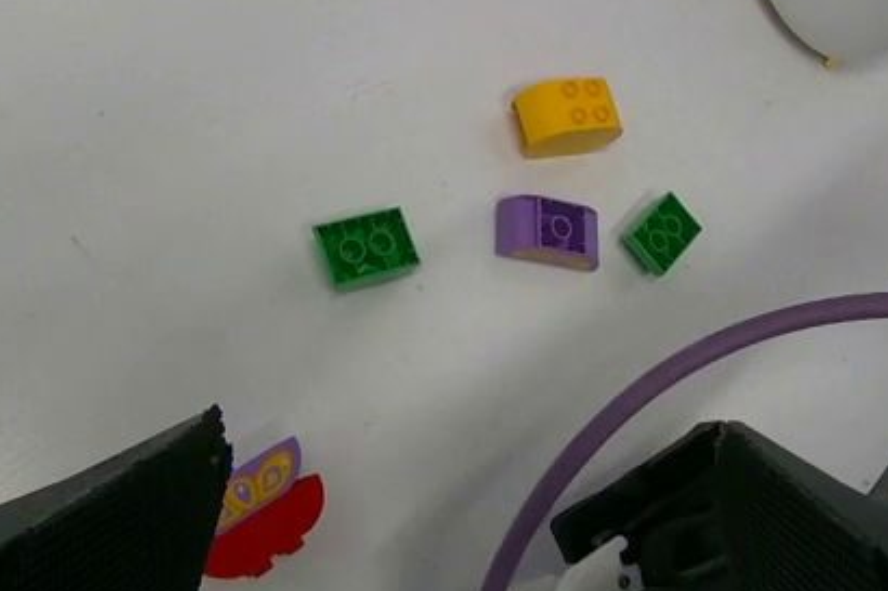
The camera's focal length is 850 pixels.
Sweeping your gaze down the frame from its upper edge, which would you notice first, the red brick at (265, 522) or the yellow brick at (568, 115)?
The yellow brick
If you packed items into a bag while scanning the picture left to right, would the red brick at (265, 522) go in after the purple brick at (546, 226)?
No
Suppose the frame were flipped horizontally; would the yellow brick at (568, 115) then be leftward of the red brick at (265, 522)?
Yes
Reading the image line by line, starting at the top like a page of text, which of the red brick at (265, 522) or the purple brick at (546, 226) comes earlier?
The purple brick
